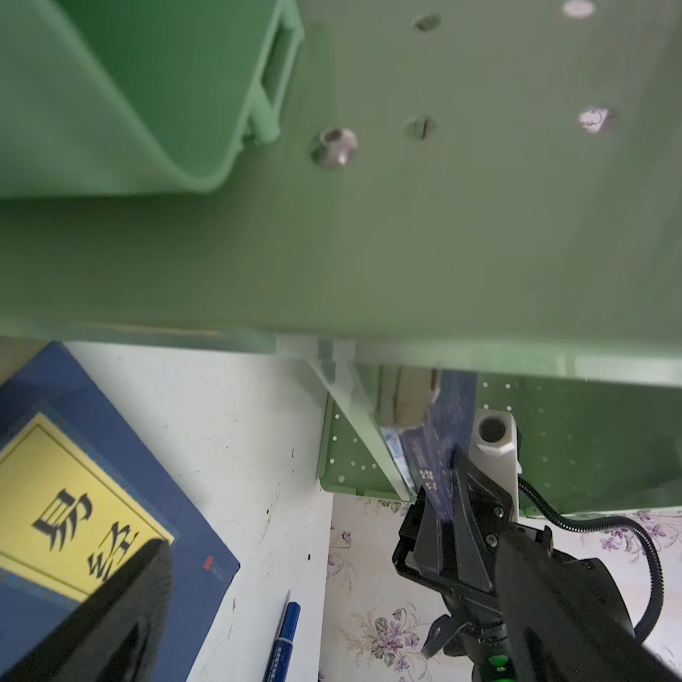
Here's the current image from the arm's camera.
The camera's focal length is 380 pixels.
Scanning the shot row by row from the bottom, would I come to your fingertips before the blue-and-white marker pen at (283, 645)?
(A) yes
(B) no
(B)
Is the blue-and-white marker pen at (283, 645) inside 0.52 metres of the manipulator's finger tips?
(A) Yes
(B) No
(A)
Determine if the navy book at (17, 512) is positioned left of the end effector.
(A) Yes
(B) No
(A)
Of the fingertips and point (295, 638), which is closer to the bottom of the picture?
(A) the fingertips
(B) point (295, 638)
(B)
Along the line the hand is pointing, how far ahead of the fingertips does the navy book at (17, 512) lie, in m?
0.010 metres
